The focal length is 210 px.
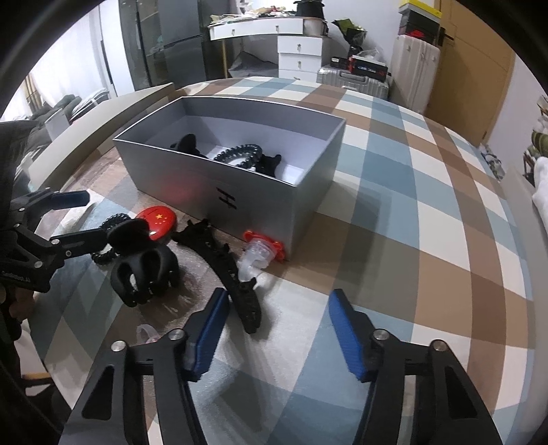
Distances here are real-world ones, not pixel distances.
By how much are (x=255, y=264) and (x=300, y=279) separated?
0.102 feet

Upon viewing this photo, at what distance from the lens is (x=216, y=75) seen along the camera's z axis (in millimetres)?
1535

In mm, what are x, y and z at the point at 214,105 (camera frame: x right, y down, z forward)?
(-67, -134, 176)

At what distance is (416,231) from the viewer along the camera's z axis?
0.159 meters

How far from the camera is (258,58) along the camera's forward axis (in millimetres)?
1526

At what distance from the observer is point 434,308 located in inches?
4.69

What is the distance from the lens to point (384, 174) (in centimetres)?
20.3

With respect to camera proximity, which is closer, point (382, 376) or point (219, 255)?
point (382, 376)

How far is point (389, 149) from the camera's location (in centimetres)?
23.7

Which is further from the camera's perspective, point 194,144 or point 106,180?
point 106,180

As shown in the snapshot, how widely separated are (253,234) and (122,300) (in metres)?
0.094

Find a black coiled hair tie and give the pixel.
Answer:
[240, 154]

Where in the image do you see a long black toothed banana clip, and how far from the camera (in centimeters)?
[233,270], 12.7 centimeters

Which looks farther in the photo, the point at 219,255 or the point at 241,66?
the point at 241,66

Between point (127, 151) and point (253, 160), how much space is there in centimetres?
11.7

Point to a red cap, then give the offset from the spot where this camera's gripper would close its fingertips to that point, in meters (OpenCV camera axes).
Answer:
(260, 250), offset (-0.013, -0.029, 0.000)

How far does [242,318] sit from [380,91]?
1.445 metres

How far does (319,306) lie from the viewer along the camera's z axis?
125 mm

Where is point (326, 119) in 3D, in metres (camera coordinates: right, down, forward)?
(0.039, -0.098, 0.153)

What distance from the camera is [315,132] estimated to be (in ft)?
0.547
